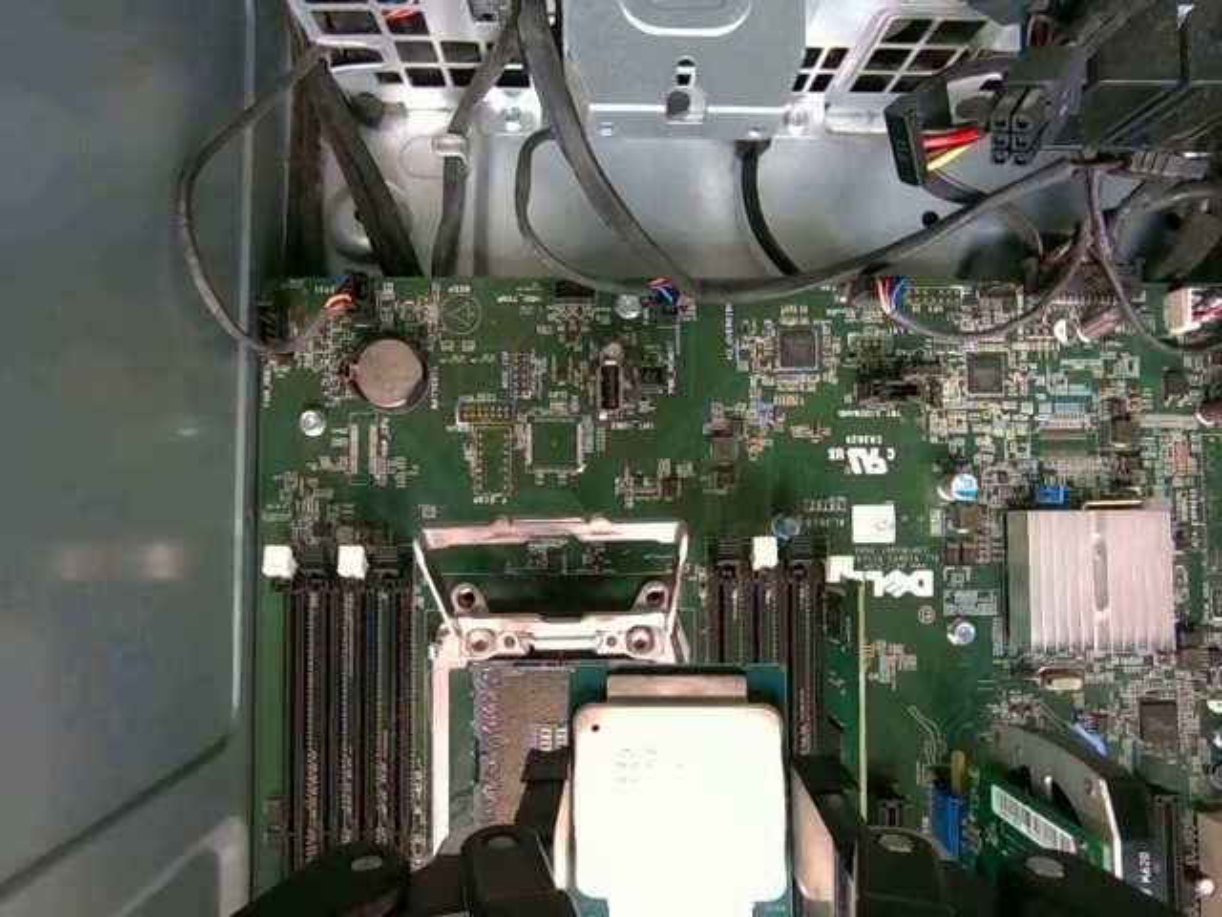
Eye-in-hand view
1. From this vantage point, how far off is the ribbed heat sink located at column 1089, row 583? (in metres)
0.217
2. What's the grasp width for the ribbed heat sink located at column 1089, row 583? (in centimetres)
4.7
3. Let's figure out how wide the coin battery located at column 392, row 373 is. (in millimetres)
23
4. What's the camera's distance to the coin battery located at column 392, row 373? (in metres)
0.221
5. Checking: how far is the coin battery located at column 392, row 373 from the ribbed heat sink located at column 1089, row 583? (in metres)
0.212
